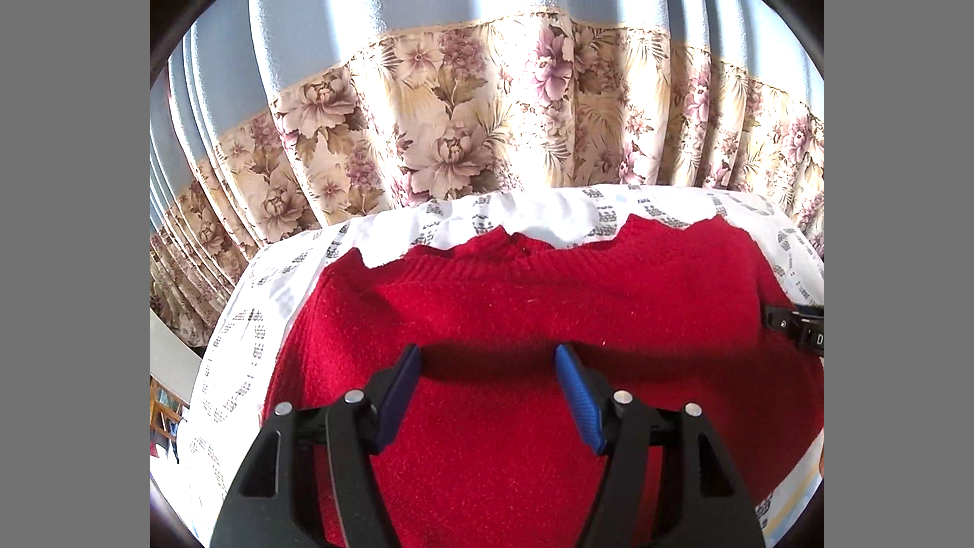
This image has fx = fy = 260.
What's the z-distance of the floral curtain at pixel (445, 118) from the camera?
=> Approximately 37.5cm.
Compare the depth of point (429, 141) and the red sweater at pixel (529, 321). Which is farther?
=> Point (429, 141).
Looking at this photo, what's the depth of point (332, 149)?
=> Approximately 40.9cm.
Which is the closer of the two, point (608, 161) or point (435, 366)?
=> Point (435, 366).
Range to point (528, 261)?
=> Approximately 17.3cm.
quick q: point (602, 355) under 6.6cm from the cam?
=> No.
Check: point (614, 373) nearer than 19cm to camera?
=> Yes.
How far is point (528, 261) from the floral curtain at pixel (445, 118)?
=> Approximately 34.0cm.
